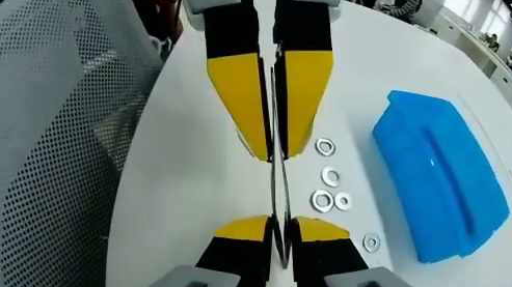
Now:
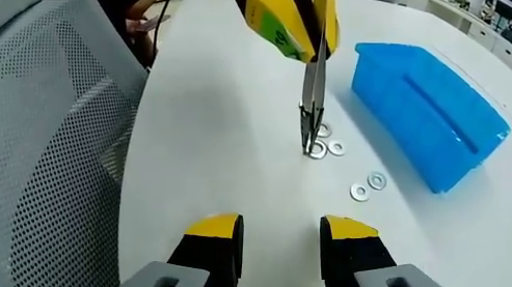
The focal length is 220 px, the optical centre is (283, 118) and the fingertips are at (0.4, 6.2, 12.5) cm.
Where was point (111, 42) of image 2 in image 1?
[129, 22]
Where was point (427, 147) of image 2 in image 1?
[426, 214]
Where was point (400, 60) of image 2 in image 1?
[427, 114]
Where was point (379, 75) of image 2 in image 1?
[403, 127]
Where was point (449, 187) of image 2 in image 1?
[436, 259]
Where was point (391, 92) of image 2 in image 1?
[409, 148]
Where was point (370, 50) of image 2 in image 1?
[401, 99]
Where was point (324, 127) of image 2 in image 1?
[335, 176]
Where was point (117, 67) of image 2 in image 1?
[132, 48]
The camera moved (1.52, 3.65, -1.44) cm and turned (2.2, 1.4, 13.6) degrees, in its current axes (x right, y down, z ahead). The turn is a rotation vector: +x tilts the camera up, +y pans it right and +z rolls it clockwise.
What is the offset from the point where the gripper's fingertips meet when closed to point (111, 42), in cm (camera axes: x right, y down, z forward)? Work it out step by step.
Match in image 1: (129, 22)
Lens distortion: too large to triangulate
Depth ~ 18.9 cm
Right of the camera ~ -20.3 cm
Down from the camera ~ -9.0 cm
From the fingertips = (right, down, depth) - fingertips = (-20.3, -9.0, 18.9) - (0.4, 6.2, 12.5) = (-20.7, -15.2, 6.4) cm
Between the fingers? no
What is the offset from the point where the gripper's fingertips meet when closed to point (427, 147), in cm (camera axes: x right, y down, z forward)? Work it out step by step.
Match in image 1: (426, 214)
Lens distortion: too large to triangulate
Depth ~ 14.9 cm
Right of the camera ~ 11.6 cm
Down from the camera ~ 2.4 cm
From the fingertips = (right, down, depth) - fingertips = (11.6, 2.4, 14.9) - (0.4, 6.2, 12.5) = (11.2, -3.8, 2.4) cm
Between the fingers? no
